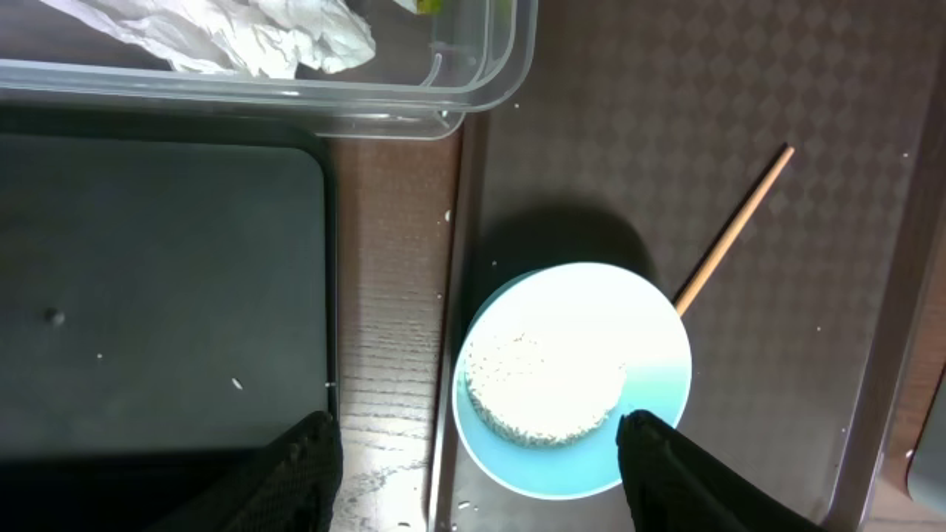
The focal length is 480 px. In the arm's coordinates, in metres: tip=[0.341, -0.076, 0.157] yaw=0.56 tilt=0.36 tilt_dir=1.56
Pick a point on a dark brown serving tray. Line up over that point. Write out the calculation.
Dark brown serving tray: pixel (615, 160)
Going straight down, the gripper lands at: (412, 283)
Error right in the picture: about 0.109 m
Error up in the picture: about 0.066 m
Picture right, in the arm's axes = (cos(yaw), sin(yaw)) = (cos(0.56), sin(0.56)) = (0.847, 0.531)
Picture up, in the arm's axes = (-sin(yaw), cos(yaw)) = (-0.531, 0.847)
Move = error right * picture right + error up * picture up = 0.109 * (0.847, 0.531) + 0.066 * (-0.531, 0.847) = (0.057, 0.114) m
Goal = tip + move = (0.341, -0.076) + (0.057, 0.114) = (0.398, 0.038) m
Length of the move = sqrt(0.057^2 + 0.114^2) = 0.127 m
Lined up already (within 0.02 m)? 0.127 >= 0.02, so no
